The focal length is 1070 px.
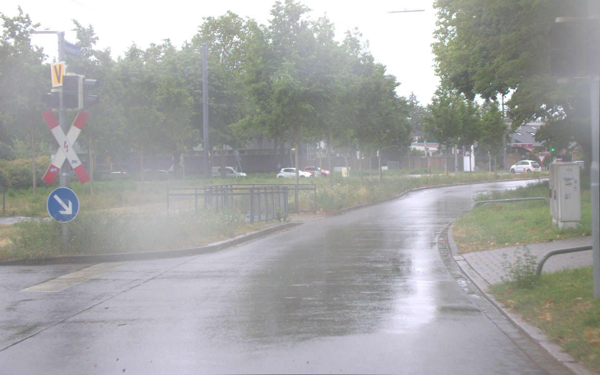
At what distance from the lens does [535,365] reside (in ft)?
27.1

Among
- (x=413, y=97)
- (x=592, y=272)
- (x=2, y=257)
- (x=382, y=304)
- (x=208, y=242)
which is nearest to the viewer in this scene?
(x=382, y=304)

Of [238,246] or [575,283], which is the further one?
[238,246]

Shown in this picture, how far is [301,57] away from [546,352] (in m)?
28.2

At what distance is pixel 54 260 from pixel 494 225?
1050cm

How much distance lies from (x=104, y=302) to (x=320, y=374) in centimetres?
1075

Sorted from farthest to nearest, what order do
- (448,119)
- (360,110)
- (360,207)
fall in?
(448,119) > (360,110) > (360,207)

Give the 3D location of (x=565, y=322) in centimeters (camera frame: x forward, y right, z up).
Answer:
(988, 247, -127)

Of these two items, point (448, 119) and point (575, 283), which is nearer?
point (575, 283)

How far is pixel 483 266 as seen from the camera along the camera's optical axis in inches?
630

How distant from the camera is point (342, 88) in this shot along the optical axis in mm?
36500

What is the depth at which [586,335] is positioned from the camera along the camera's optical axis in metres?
8.87

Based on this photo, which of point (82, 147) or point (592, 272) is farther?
point (82, 147)

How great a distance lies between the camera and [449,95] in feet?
246

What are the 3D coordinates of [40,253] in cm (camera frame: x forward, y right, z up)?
(1690, -406, -110)

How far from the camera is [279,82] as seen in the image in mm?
37306

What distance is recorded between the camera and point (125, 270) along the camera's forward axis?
18060 mm

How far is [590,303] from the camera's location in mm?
10846

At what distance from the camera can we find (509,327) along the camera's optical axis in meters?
10.4

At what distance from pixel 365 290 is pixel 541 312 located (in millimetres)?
3124

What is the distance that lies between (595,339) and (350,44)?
35.3 metres

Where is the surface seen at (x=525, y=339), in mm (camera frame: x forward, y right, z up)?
(9514, 2017, -1379)

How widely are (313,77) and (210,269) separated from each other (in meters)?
21.5
